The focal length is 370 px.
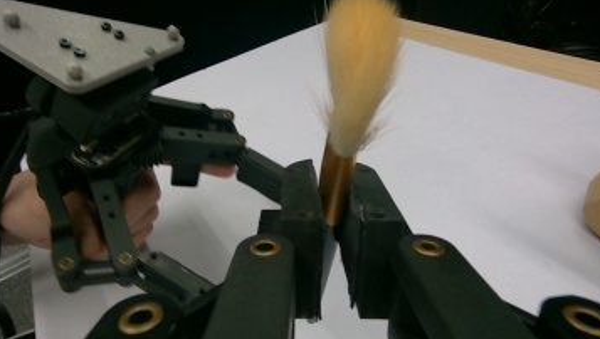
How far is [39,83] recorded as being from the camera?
15.9 centimetres

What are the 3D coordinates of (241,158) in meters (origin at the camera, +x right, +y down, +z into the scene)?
(-0.035, -0.006, 0.215)

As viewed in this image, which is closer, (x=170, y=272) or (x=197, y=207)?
(x=170, y=272)

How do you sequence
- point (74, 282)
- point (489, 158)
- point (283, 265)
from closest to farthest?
point (283, 265) < point (74, 282) < point (489, 158)

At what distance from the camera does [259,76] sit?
0.491 meters

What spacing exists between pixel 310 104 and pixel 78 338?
0.980 feet

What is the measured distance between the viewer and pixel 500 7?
140.8cm

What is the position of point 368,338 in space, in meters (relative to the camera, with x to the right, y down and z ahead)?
(0.038, 0.094, 0.204)

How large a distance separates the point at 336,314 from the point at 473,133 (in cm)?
21.0

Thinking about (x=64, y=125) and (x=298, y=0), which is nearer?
(x=64, y=125)

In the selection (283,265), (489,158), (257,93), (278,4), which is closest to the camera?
(283,265)

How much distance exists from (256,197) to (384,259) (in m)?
0.238

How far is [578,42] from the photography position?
1.643m

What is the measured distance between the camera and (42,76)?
147 mm

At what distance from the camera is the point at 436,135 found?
0.335 m

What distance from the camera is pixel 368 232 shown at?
7.6cm

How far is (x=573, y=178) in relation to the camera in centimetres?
27.0

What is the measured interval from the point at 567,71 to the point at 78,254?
0.508 meters

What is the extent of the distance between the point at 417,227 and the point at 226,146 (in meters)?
0.145

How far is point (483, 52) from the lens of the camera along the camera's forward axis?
48.9cm

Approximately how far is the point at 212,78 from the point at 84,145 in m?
0.356

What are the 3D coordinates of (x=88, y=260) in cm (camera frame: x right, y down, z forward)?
(-9.2, 4.0, 15.7)

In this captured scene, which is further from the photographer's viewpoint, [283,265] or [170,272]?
[170,272]
